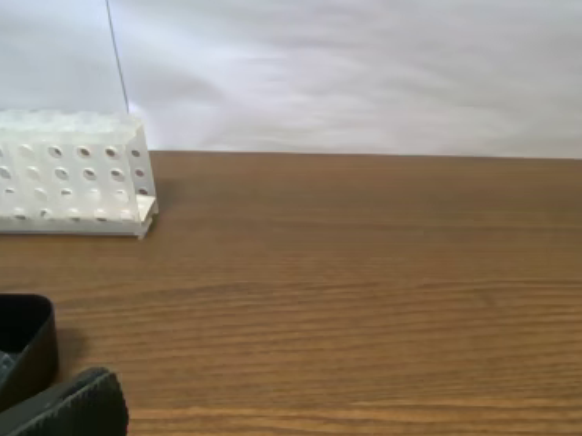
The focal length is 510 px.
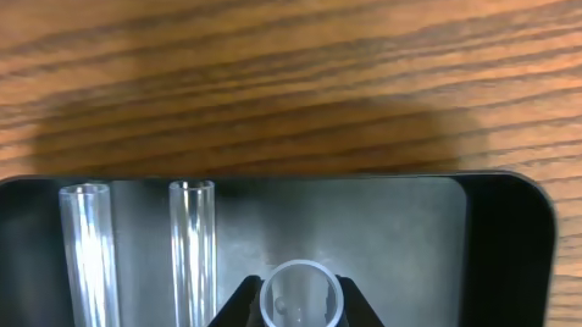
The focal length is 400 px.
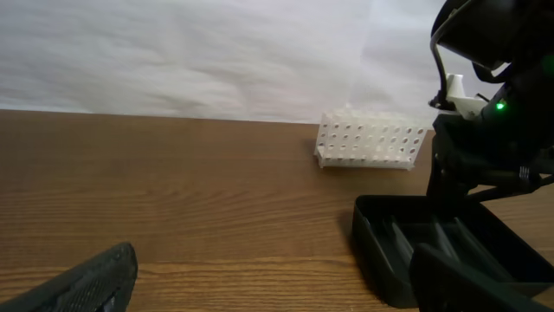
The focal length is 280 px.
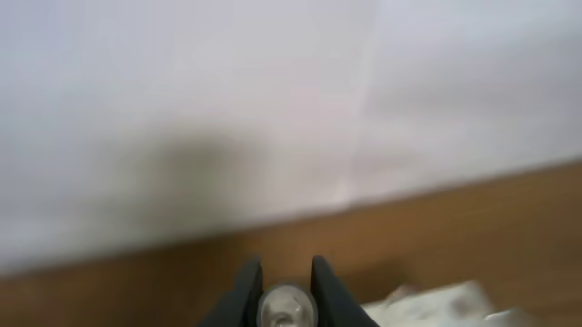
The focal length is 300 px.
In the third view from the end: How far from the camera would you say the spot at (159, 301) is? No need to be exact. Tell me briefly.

It's 7 inches away.

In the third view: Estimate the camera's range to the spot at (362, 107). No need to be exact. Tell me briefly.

26 inches.

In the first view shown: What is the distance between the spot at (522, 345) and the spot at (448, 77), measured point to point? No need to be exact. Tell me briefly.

About 14 inches apart.

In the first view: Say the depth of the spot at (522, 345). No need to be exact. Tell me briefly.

The depth is 13 inches.

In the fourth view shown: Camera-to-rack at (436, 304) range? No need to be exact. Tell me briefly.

9 inches or so.

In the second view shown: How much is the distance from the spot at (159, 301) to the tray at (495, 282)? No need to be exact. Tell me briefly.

About 5 inches apart.

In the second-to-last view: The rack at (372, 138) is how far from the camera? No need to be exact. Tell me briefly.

About 19 inches from the camera.

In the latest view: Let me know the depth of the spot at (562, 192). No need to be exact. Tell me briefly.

I'd estimate 17 inches.

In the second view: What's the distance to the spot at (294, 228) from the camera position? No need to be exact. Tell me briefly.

Depth: 7 inches.

